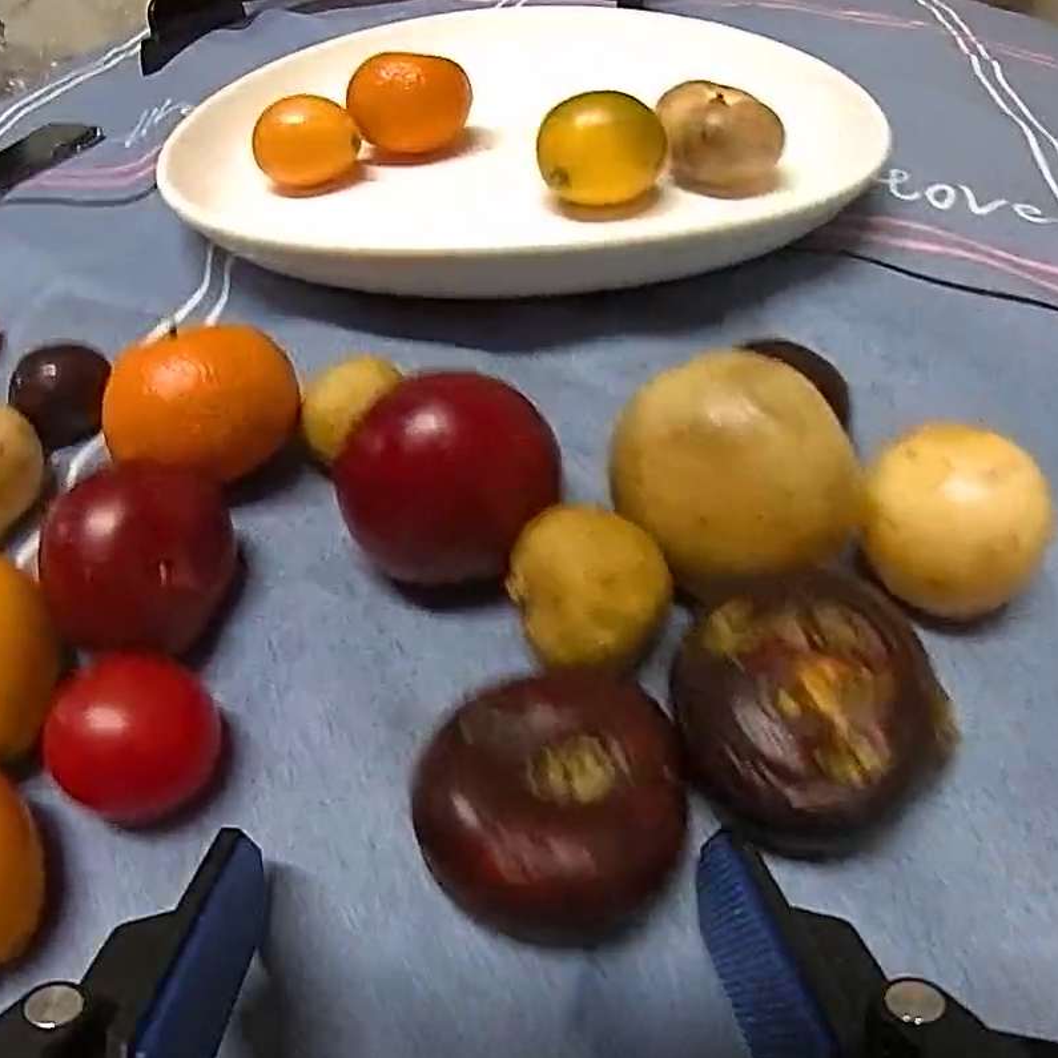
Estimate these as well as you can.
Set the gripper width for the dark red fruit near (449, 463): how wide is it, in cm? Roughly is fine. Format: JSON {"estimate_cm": 3}
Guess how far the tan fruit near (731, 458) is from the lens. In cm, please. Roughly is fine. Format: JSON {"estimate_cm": 13}
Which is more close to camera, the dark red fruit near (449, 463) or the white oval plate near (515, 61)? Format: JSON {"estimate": "dark red fruit"}
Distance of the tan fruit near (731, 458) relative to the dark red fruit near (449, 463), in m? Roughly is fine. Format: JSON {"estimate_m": 0.05}
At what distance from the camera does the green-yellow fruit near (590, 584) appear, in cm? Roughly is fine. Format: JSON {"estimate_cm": 13}
